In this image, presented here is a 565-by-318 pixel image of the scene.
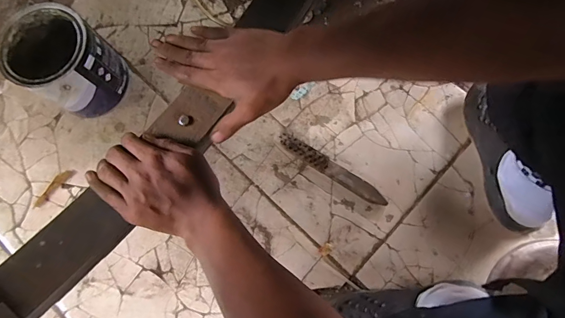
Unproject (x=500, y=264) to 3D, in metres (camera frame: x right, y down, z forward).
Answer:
(0.358, 0.172, 0.593)

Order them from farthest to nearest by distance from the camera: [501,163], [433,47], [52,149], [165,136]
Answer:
[52,149] > [501,163] > [165,136] > [433,47]

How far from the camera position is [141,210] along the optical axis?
38.5 centimetres

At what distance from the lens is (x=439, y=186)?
631 mm

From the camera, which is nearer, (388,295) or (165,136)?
(165,136)

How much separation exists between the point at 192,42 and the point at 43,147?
1.413ft

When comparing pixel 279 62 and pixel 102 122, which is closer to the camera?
pixel 279 62

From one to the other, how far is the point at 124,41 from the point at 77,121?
0.185 meters

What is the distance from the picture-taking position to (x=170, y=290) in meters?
0.639

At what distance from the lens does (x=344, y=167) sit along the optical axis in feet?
2.126

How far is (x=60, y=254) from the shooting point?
1.244 ft

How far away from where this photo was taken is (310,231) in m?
0.645

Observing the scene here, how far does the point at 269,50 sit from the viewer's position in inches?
15.27

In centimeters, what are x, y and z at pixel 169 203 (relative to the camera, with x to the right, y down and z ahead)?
(-12.2, 4.8, 39.2)

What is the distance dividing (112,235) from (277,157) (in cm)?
34.0

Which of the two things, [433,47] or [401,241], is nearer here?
[433,47]

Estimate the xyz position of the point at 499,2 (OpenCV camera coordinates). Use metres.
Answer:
(0.163, -0.117, 0.268)

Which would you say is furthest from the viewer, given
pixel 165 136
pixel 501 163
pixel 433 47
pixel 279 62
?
pixel 501 163

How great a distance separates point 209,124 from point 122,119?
34.2 centimetres

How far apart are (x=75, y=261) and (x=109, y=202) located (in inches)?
2.72

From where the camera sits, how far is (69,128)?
0.697 m

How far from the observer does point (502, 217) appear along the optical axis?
1.961 feet

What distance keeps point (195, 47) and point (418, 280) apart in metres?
0.505
